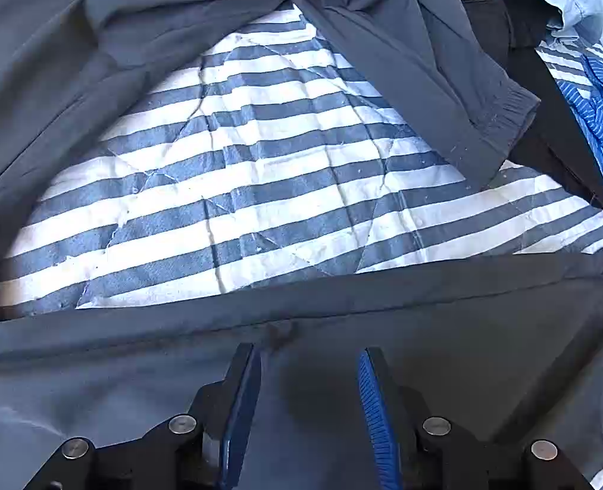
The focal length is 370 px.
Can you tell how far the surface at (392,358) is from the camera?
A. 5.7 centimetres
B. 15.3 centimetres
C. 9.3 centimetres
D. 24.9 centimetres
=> B
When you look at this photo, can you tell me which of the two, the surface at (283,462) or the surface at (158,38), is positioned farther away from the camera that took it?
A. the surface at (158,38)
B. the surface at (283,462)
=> A
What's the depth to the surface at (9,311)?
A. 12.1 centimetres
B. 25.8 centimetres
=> A
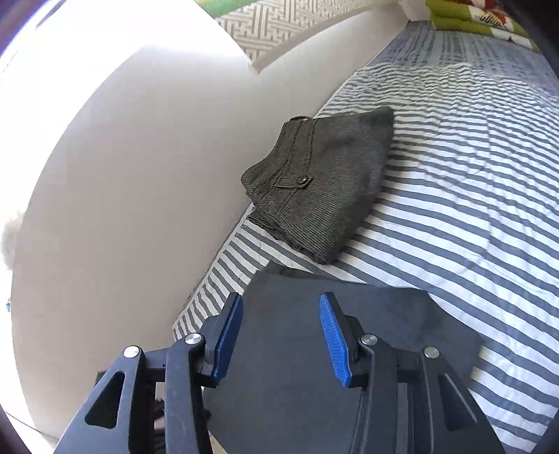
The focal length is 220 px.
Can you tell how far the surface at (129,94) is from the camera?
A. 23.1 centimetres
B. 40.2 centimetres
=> A
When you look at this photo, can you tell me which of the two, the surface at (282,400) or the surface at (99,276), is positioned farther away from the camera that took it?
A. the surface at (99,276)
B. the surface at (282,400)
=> A
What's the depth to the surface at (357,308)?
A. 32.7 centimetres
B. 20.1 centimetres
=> B
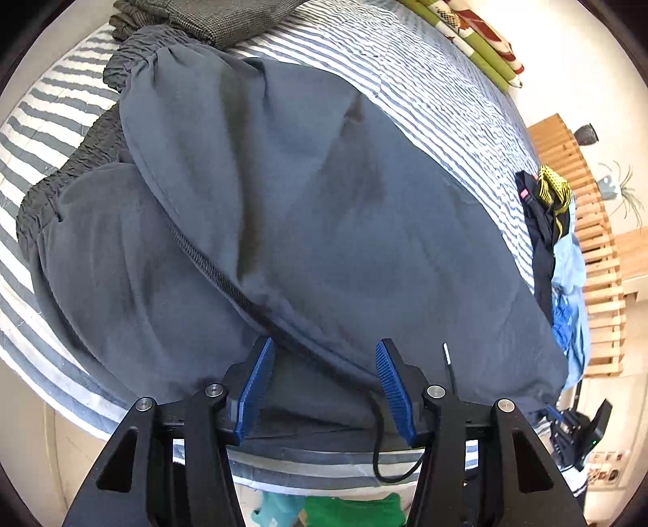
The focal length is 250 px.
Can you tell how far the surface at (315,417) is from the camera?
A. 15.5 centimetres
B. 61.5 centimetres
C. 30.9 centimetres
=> A
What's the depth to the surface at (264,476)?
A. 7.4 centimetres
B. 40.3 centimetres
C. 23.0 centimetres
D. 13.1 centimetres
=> D
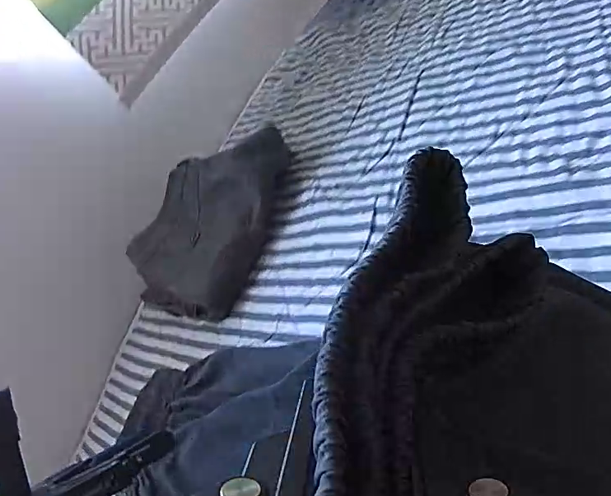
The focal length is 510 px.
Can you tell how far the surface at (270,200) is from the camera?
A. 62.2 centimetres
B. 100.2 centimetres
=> A
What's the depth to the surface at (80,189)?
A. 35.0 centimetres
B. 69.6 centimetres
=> B
